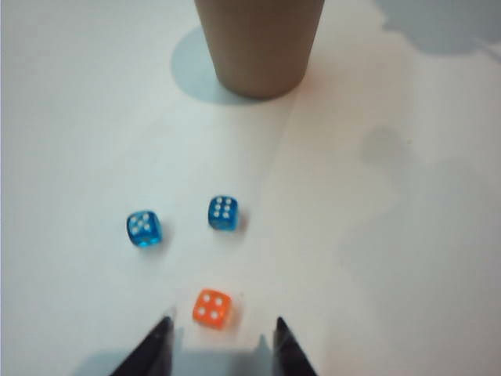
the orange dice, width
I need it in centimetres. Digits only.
1.3
